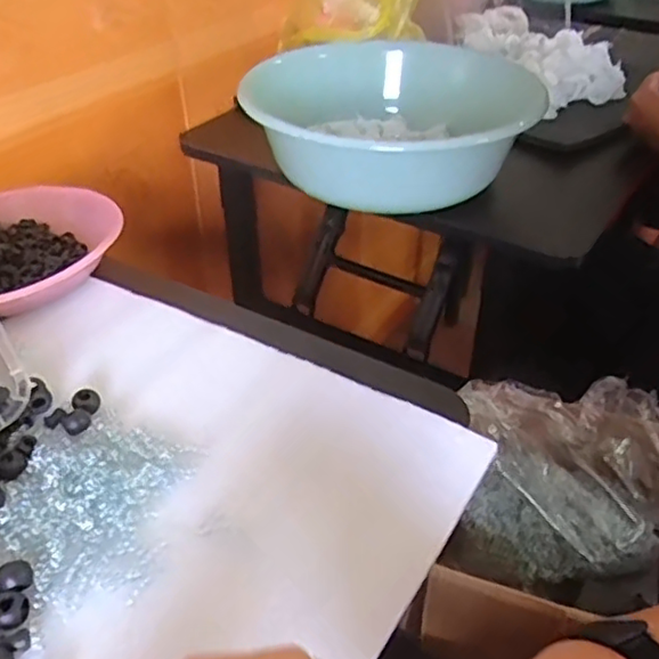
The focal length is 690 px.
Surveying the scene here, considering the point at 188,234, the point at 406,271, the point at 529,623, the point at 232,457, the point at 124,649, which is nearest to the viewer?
the point at 124,649

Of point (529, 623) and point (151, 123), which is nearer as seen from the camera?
point (529, 623)

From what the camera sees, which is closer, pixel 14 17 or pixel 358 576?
pixel 358 576

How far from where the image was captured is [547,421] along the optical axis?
63.6cm

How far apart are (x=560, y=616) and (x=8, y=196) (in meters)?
0.58

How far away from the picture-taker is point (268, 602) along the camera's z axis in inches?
13.57

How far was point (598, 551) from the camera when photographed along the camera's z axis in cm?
61.5

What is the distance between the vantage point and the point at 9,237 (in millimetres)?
618

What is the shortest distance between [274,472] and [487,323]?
0.43 meters

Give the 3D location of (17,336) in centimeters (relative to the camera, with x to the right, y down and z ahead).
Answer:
(-22.7, 0.5, 50.2)

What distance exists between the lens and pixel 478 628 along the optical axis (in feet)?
1.82

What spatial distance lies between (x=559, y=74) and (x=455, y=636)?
2.148 ft

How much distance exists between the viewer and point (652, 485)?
0.63 meters

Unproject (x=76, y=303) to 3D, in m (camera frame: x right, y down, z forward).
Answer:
(-0.196, -0.020, 0.533)

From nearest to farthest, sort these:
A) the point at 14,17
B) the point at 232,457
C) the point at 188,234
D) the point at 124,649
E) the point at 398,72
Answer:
the point at 124,649 → the point at 232,457 → the point at 14,17 → the point at 398,72 → the point at 188,234

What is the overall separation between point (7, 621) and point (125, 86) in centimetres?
58.8

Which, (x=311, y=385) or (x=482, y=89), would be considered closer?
(x=311, y=385)

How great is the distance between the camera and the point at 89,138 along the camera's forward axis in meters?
0.73

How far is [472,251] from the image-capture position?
0.68 meters

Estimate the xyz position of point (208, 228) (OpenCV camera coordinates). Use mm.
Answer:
(-165, -137, 935)

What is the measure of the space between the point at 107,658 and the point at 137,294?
0.29 m

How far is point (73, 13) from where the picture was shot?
2.185 ft

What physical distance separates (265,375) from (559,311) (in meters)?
0.36
